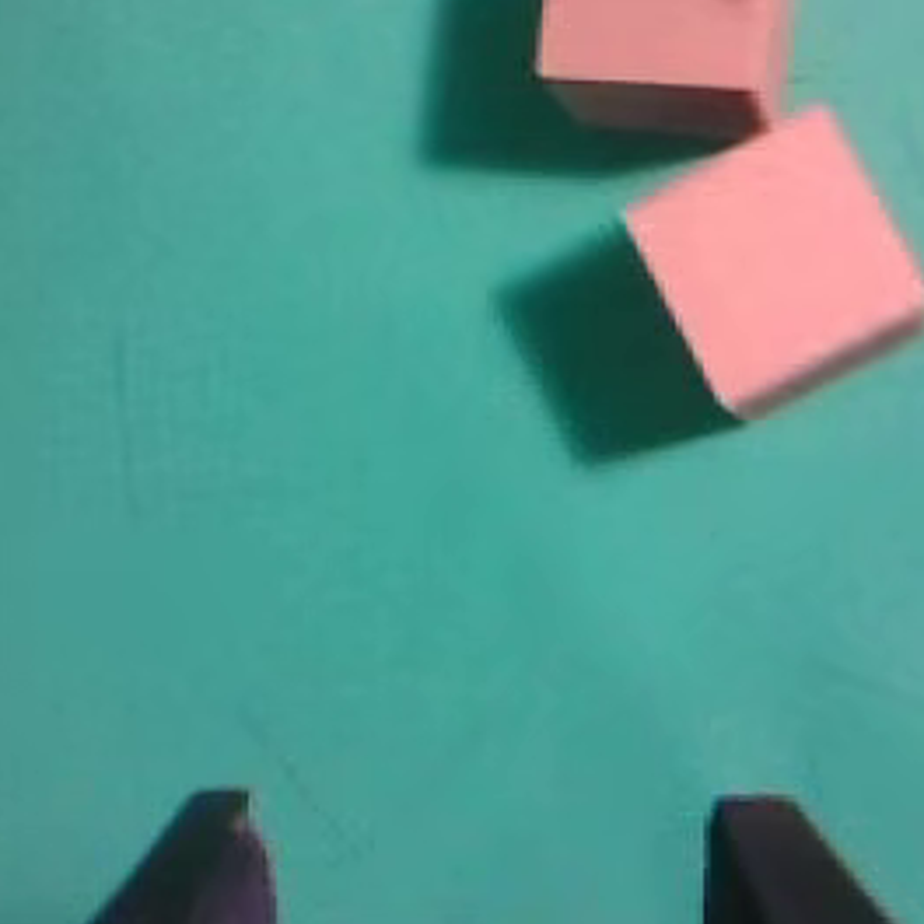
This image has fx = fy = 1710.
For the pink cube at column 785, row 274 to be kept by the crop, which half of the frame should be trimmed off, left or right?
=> left
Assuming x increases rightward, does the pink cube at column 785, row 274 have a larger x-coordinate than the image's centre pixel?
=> yes
